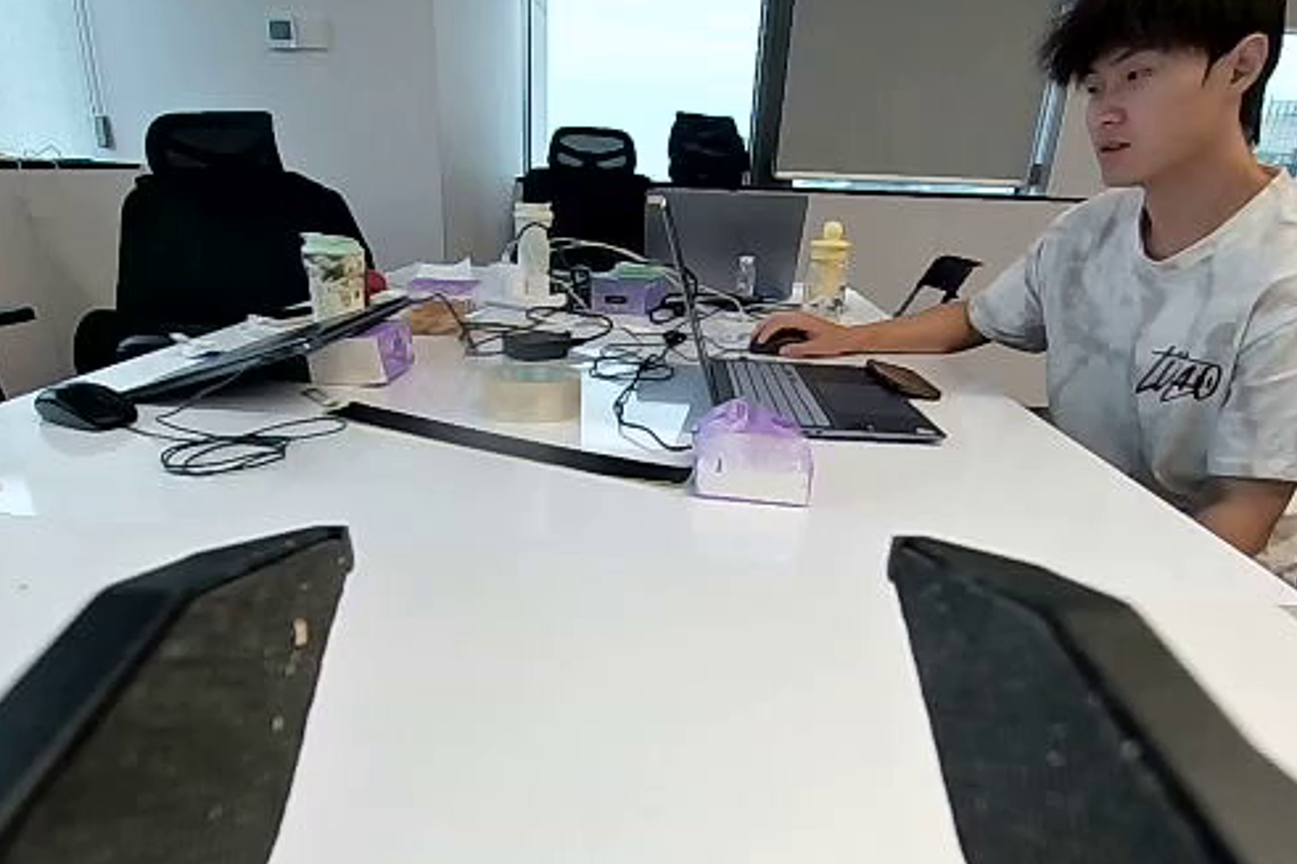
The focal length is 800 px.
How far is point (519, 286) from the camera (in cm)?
139.0
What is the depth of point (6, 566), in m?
0.508
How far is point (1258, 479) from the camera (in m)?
0.771
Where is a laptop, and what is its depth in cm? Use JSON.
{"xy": [833, 402], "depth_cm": 89.6}
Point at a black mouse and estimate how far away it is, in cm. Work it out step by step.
Pixel: (88, 408)
Opposite edges: (35, 405), (133, 405)
Size in the image = 133 - 35 = 98 px
Physical size ~ 9.2 cm
Depth = focal length * physical size / size in the image = 800 * 9.2 / 98 = 75.1 cm
